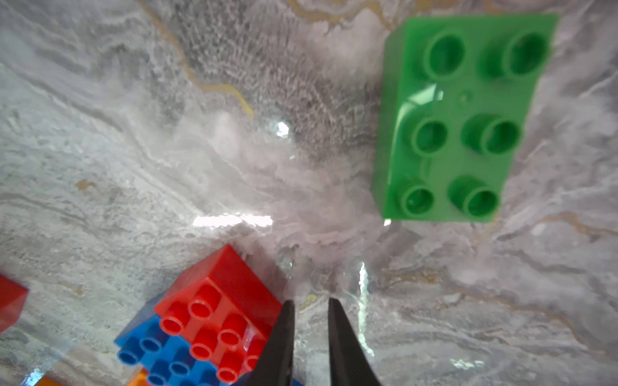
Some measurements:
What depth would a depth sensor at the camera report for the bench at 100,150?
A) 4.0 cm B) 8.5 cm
B

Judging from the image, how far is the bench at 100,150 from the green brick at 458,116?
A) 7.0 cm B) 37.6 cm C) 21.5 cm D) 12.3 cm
D

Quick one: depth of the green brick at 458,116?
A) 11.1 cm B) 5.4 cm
B

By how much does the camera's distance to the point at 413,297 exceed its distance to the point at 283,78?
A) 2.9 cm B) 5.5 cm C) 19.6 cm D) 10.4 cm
A

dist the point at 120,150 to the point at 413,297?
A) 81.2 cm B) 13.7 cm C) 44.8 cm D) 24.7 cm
B

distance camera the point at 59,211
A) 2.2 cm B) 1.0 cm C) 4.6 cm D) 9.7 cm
D

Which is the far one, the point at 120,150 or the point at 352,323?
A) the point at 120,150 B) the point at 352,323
B

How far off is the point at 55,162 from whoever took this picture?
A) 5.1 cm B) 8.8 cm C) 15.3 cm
B

